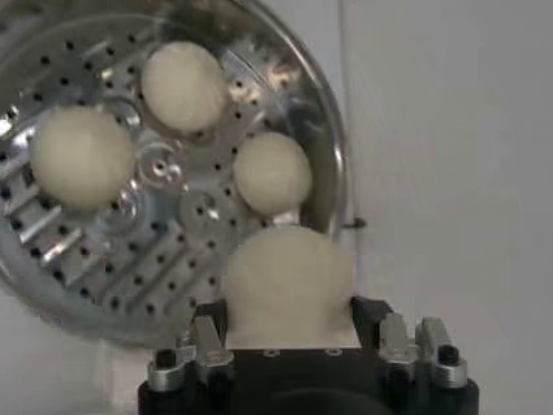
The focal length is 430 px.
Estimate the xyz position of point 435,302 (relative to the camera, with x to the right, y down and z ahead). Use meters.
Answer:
(0.186, 0.111, 0.503)

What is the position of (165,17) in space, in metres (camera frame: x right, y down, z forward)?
(-0.102, -0.175, 0.393)

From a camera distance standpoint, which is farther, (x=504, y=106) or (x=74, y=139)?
(x=504, y=106)

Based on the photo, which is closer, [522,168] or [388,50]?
[522,168]

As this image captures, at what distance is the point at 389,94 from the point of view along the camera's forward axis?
2.002 ft

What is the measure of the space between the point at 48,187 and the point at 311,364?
0.25m

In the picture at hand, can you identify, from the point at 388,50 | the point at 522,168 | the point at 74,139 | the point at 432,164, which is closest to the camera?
the point at 74,139

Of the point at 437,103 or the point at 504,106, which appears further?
the point at 437,103

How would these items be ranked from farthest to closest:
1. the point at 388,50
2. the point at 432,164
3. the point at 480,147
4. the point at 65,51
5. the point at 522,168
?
the point at 388,50, the point at 432,164, the point at 480,147, the point at 522,168, the point at 65,51

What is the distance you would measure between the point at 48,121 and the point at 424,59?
45.3 centimetres

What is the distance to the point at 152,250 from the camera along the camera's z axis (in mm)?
357

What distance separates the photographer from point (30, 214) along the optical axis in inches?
12.60

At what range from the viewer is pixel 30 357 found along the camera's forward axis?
0.42 metres

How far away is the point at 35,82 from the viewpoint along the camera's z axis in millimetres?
344

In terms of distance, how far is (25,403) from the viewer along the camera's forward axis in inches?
16.26

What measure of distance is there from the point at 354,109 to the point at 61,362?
522mm

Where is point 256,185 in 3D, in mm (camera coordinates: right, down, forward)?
(-18, -20, 391)

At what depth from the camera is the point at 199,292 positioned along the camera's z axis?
366 mm

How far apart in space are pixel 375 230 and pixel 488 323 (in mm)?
208

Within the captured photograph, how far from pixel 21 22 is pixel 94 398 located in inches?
14.13

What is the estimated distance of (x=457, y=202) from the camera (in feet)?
1.62

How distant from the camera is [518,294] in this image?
1.367 feet

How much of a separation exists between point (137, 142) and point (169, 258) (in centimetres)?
10.5
